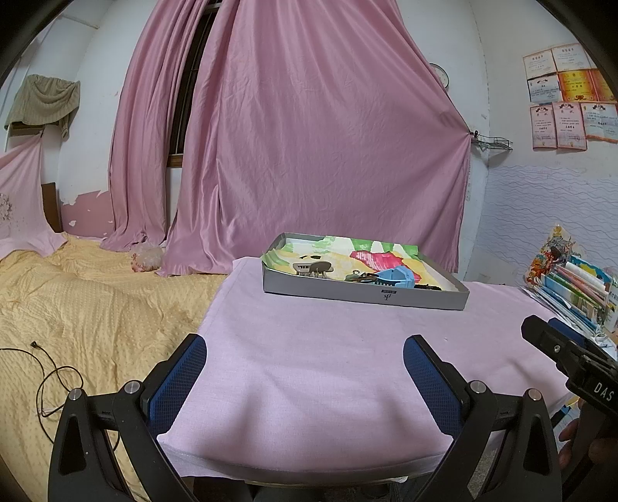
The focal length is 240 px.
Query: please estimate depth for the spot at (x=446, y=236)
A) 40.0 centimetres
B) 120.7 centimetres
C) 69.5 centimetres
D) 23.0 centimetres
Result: B) 120.7 centimetres
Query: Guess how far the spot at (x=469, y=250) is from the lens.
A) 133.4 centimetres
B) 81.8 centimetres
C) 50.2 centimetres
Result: A) 133.4 centimetres
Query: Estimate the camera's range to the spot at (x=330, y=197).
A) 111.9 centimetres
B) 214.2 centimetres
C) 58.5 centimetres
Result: A) 111.9 centimetres
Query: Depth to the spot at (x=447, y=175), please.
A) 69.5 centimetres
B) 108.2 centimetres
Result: B) 108.2 centimetres
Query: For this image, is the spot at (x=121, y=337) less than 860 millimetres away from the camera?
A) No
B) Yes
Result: B) Yes
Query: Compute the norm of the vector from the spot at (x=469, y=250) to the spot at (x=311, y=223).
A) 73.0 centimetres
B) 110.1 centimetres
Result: B) 110.1 centimetres
